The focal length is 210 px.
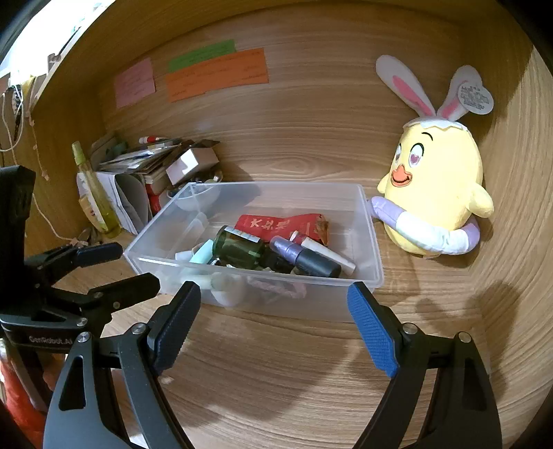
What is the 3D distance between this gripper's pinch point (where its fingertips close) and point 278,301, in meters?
0.06

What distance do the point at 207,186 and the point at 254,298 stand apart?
7.59 inches

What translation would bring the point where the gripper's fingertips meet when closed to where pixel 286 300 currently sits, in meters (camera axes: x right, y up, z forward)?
(0.011, -0.026, 0.053)

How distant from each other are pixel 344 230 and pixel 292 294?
0.17 meters

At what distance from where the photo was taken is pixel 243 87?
0.965 feet

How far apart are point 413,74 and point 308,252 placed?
28.1cm

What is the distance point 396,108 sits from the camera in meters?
0.25

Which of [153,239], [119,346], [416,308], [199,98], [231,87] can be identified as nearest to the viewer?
[119,346]

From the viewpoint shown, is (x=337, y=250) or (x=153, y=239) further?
(x=337, y=250)

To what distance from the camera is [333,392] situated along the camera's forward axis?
0.456ft

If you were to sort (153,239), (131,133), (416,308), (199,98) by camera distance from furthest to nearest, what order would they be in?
1. (131,133)
2. (199,98)
3. (153,239)
4. (416,308)

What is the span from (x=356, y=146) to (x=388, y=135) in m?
0.06

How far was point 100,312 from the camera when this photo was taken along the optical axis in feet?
0.28

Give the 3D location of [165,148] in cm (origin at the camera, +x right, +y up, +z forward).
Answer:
(-18.8, 14.3, 32.2)

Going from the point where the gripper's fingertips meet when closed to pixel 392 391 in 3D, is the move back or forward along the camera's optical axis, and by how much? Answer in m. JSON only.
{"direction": "back", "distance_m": 0.086}

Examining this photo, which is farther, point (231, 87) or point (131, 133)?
point (131, 133)

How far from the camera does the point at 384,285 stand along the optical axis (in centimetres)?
22.0

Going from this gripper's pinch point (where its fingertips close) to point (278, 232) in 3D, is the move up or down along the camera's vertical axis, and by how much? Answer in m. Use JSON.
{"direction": "up", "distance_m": 0.033}

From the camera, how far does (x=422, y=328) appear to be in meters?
0.17

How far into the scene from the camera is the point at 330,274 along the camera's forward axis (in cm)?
19.8

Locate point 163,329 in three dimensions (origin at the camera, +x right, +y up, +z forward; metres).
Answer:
(-0.044, -0.040, 0.071)

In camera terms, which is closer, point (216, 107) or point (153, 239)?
point (153, 239)

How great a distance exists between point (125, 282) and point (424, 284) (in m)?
0.30

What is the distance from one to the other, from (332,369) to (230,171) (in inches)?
14.54

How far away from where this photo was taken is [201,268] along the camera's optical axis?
0.18 meters

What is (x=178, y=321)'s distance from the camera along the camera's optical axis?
0.08 m

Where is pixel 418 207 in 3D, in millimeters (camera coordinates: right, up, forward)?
(154, 24, 187)
